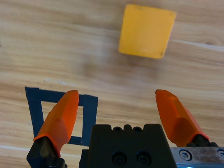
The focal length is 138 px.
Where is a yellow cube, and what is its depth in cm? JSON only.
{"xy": [147, 31], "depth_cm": 14.7}
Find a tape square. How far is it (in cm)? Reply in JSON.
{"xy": [90, 116], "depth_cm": 20.5}
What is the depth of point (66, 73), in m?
0.176
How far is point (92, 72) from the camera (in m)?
0.174
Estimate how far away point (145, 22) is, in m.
0.143
